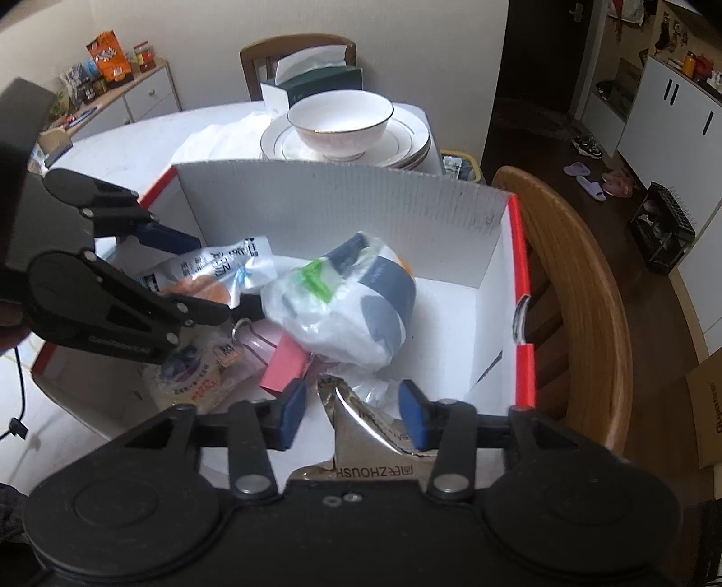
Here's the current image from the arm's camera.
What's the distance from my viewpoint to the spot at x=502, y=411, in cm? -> Roughly 14.2 cm
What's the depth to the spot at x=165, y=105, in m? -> Roughly 1.018 m
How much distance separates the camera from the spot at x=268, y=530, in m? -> Roughly 0.045 m
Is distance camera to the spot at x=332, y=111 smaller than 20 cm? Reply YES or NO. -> NO
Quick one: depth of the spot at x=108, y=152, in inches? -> Roughly 20.2 in
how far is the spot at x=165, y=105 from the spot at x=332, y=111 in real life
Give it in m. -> Roughly 1.159 m
